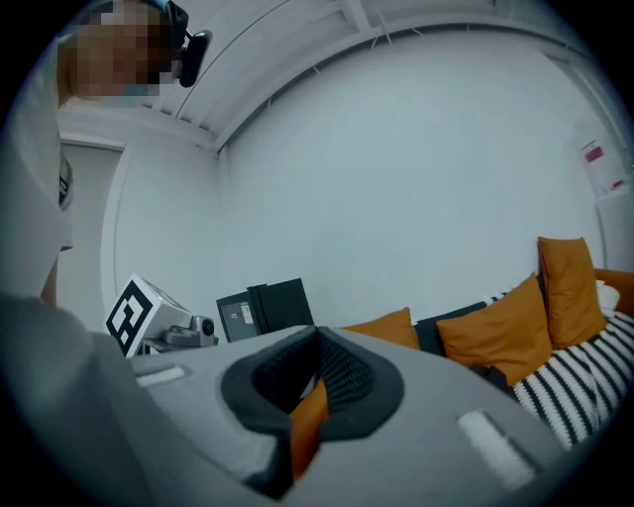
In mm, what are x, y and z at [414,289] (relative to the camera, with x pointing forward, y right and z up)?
(651, 466, -182)

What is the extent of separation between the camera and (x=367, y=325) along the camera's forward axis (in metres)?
0.663

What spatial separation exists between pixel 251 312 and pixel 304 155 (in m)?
1.029

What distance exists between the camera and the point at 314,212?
915mm

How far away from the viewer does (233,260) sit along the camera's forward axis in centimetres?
128.6

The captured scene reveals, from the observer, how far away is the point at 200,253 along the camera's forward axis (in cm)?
106.9

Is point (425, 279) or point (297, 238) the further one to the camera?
point (297, 238)

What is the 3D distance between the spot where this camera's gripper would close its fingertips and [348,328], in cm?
71.1

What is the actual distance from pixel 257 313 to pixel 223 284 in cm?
79.3

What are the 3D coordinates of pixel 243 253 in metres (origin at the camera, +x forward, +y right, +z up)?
(1.220, -0.657, -0.014)

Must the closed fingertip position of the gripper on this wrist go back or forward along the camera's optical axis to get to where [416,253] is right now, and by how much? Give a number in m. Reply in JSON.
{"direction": "forward", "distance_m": 0.545}

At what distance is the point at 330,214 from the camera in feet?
2.836

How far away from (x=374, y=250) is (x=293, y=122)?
120.0cm

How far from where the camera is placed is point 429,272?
62.0 cm

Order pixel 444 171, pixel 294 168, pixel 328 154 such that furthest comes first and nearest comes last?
pixel 294 168 > pixel 328 154 > pixel 444 171

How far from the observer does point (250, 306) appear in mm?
622

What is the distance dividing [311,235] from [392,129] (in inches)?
31.77

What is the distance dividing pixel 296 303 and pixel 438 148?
1167 mm

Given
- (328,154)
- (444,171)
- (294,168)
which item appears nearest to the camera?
(444,171)

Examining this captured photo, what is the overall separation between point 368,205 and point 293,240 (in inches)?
20.20

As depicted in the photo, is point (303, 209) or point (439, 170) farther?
point (303, 209)

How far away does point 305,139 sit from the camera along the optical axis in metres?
0.946

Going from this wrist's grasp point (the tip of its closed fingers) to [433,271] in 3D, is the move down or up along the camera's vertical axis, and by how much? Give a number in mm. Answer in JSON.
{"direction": "down", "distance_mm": 39}

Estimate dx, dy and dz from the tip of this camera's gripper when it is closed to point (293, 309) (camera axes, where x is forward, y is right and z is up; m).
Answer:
(0.706, -0.136, -0.270)

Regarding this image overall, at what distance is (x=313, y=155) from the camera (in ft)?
3.005

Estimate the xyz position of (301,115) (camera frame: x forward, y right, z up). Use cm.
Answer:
(96.6, -14.2, 111.6)

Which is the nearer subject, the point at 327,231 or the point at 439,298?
the point at 439,298
